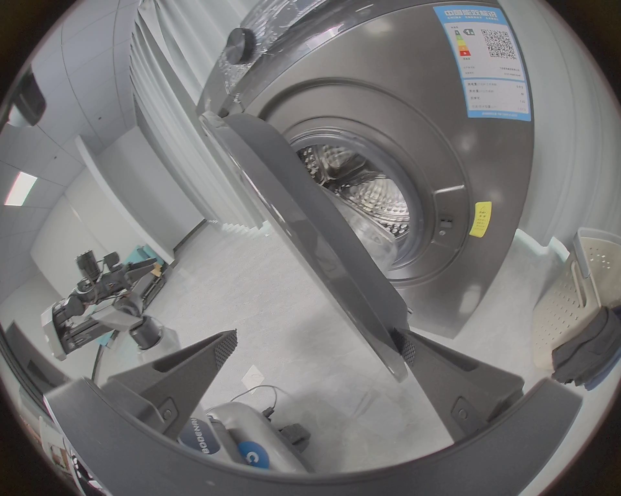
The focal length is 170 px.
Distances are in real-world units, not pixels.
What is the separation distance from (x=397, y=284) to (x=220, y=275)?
4.665 feet

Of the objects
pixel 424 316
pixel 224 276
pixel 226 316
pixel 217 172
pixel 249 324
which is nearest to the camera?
pixel 424 316

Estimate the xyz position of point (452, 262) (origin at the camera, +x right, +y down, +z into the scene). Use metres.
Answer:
(0.234, 0.024, 0.229)

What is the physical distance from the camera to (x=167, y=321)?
47.80 inches

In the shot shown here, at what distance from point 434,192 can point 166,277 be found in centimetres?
290.2

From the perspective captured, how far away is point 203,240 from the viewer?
2328mm

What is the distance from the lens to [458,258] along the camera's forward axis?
21.5cm

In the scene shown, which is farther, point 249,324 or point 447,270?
point 249,324

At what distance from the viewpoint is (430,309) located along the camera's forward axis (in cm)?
35.8

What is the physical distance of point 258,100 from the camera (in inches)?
8.20

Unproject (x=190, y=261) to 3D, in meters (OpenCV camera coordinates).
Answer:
(-1.596, 0.185, 1.939)

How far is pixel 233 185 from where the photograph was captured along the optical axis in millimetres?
1241

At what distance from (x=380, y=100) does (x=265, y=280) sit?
1062 mm

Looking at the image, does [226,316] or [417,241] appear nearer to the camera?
[417,241]

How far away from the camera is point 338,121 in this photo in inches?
7.38

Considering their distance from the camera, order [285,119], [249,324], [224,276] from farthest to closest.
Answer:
[224,276] → [249,324] → [285,119]

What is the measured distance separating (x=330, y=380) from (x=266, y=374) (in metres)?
0.29

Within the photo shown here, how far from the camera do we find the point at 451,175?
0.493ft

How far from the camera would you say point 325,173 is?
2.031 feet

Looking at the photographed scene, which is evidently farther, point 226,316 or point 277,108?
point 226,316

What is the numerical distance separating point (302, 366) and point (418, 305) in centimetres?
48.6

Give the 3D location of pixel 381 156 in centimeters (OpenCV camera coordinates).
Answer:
(9.1, -11.8, 19.1)

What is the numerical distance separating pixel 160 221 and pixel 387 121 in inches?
128.69
